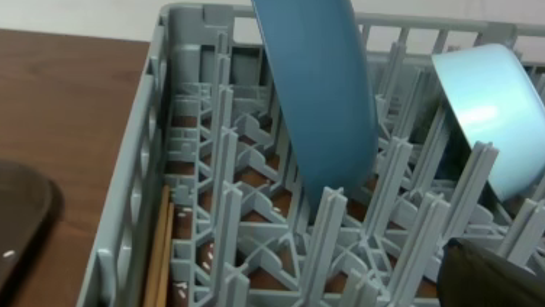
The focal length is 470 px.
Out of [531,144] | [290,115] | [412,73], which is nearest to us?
[290,115]

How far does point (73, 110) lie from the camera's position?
0.432m

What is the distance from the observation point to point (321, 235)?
0.260 m

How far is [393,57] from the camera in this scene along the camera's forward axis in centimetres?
46.0

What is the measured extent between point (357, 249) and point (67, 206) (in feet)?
0.669

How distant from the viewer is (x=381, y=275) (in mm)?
309

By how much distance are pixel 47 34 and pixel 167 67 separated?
0.905 feet

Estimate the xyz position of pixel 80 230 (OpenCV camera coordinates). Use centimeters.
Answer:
(-13.2, 5.4, 31.3)

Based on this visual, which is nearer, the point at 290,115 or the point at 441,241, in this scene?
the point at 290,115

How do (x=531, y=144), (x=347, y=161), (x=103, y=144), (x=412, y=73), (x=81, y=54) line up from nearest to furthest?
(x=347, y=161), (x=531, y=144), (x=103, y=144), (x=412, y=73), (x=81, y=54)

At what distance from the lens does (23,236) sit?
29.5cm

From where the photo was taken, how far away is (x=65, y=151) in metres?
0.381

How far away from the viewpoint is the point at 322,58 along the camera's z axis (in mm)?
232

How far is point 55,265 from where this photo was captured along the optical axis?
28.6cm

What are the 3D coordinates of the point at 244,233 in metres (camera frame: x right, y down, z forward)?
(-0.020, 0.054, 0.325)

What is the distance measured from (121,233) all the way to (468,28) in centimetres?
41.4

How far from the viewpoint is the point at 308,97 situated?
0.232 m

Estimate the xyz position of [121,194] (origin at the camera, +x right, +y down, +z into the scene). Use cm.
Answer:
(-6.9, 1.9, 20.9)

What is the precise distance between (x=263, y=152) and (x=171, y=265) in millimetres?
150

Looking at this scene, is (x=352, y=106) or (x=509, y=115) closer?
(x=352, y=106)

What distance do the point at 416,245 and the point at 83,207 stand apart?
0.221 metres

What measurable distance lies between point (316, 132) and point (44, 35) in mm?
475

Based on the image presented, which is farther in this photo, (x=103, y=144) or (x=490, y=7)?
(x=490, y=7)
